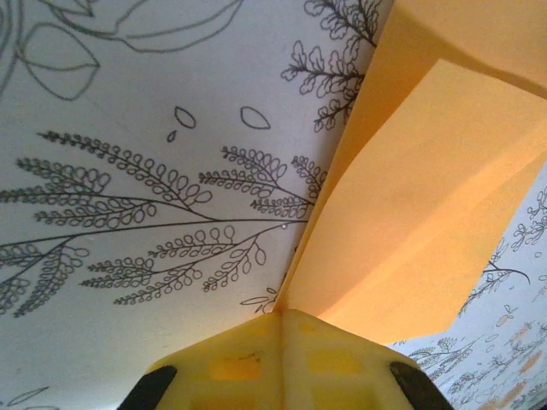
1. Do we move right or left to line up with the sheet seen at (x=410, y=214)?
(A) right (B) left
(A) right
